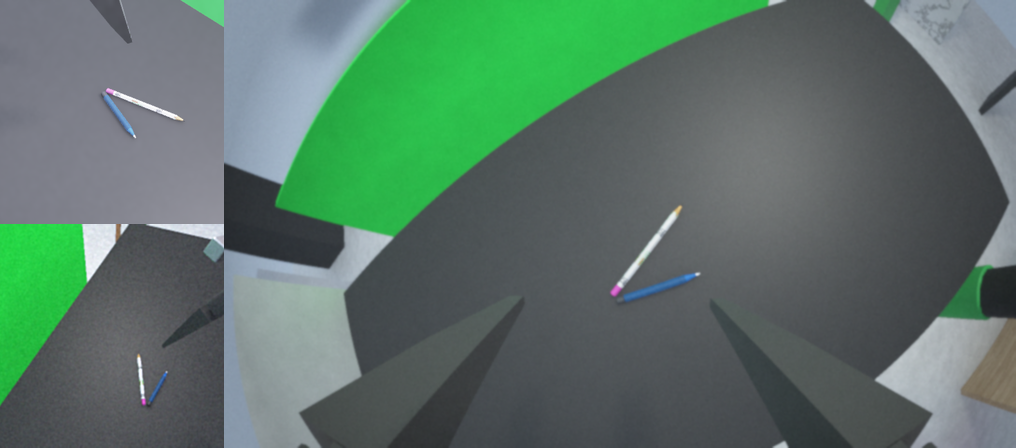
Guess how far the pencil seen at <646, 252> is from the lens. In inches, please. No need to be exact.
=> About 13 inches
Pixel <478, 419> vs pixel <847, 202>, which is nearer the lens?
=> Pixel <847, 202>
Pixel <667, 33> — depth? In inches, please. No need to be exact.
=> About 26 inches
